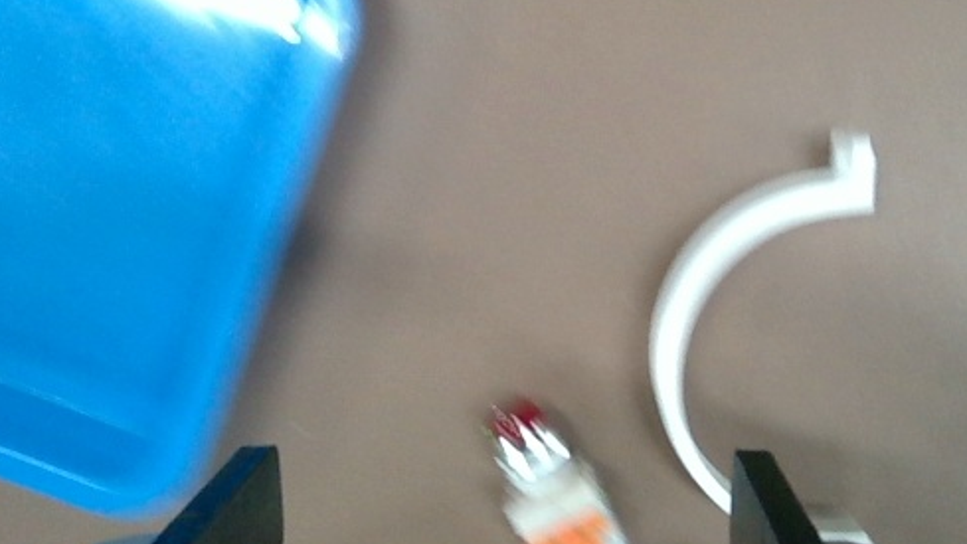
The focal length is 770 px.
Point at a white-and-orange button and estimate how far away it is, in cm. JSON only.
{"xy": [558, 501], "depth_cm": 32.1}
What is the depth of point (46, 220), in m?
0.34
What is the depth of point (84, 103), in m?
0.33
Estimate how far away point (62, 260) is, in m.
0.34
